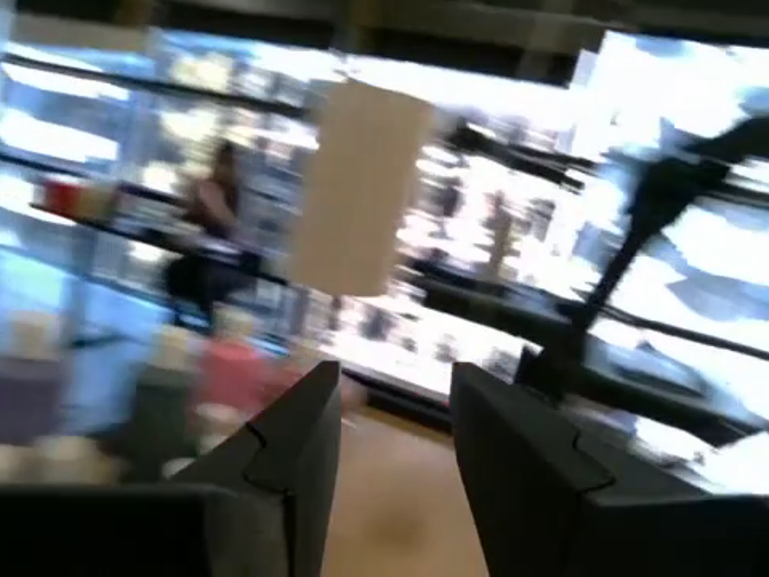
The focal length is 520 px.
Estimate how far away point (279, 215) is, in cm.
376.0
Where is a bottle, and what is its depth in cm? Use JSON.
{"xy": [23, 390], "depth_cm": 28.6}
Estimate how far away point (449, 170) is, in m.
1.303
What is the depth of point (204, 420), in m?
0.372
